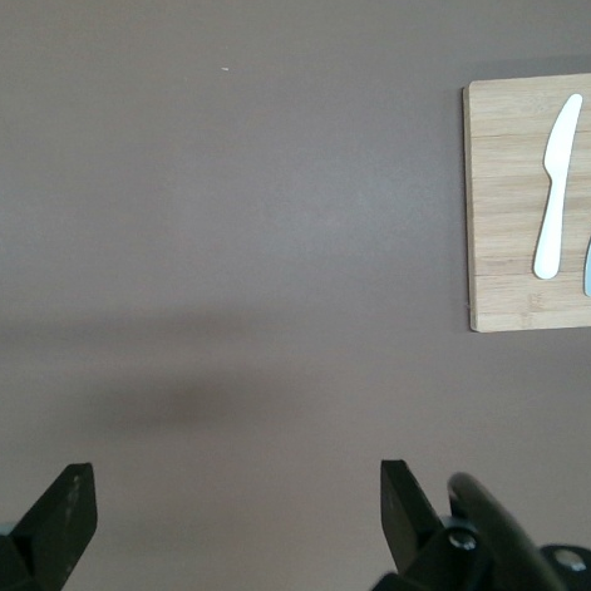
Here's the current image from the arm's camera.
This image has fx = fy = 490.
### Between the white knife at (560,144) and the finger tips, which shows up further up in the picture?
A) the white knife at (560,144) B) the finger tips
A

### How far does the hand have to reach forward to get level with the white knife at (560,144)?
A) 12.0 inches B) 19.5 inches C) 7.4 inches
A

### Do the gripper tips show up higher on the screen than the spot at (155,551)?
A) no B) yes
B

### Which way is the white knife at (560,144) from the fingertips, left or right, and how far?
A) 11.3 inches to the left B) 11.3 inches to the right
B

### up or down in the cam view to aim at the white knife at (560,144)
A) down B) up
B

